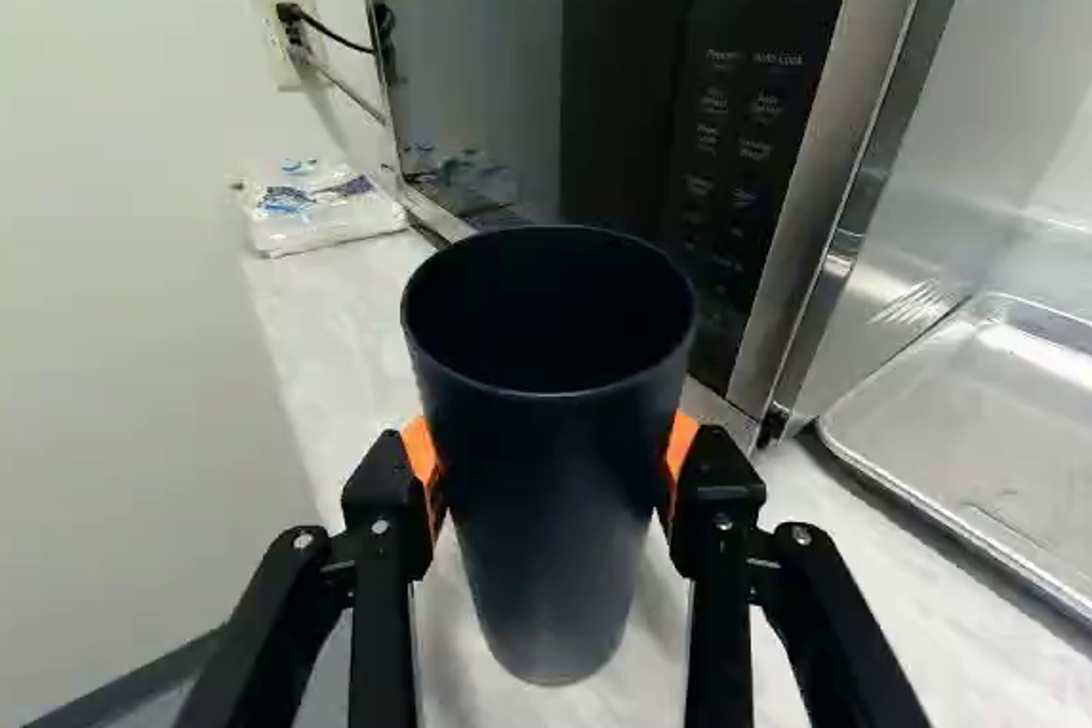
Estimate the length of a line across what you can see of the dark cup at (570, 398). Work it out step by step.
Physical size ~ 14.7 cm
Edges: (528, 227), (624, 619)
Size in pixels = sqrt((624 - 528)**2 + (619 - 227)**2) = 404 px
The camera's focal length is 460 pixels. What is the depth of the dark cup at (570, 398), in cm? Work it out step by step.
Distance from the camera = focal length * physical size / size in pixels = 460 * 14.7 / 404 = 16.7 cm
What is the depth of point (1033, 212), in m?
0.408
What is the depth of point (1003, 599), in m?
0.214
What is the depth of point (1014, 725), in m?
0.171
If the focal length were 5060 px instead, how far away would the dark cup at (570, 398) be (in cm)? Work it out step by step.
Distance from the camera = focal length * physical size / size in pixels = 5060 * 14.7 / 404 = 184.1 cm
